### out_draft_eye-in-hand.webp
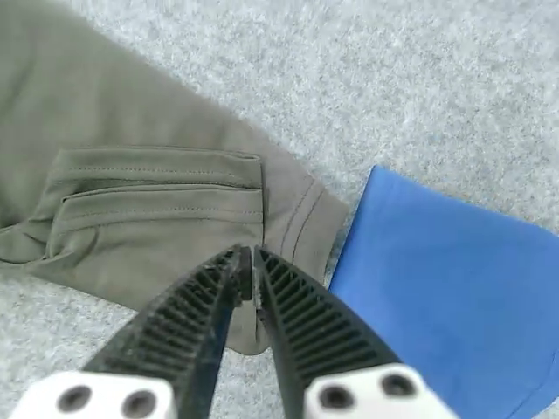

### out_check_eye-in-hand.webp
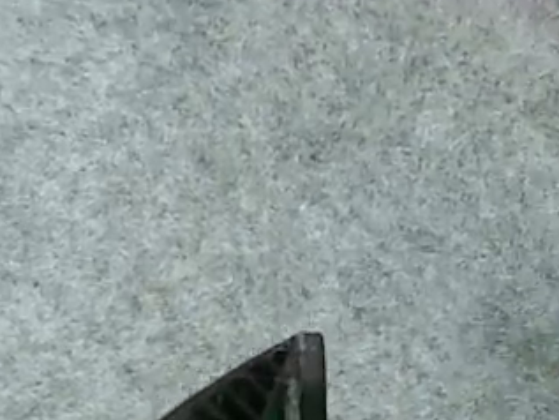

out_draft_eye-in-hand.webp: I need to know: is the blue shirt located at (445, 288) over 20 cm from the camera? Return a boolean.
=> true
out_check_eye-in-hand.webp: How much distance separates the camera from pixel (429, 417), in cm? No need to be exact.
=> about 19 cm
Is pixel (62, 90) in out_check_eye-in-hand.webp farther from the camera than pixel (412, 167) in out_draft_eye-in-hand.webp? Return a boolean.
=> false
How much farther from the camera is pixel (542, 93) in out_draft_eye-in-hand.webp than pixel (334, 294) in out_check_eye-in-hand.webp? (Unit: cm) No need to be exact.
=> 8 cm
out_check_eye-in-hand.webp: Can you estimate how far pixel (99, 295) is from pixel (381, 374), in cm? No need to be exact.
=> about 7 cm
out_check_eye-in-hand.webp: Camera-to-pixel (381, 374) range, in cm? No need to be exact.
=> about 19 cm
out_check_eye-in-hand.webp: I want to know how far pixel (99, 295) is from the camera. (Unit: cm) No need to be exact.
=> about 20 cm
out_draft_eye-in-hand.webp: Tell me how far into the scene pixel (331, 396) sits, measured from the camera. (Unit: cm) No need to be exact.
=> about 8 cm
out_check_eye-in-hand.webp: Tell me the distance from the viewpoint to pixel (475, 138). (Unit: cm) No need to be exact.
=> about 18 cm
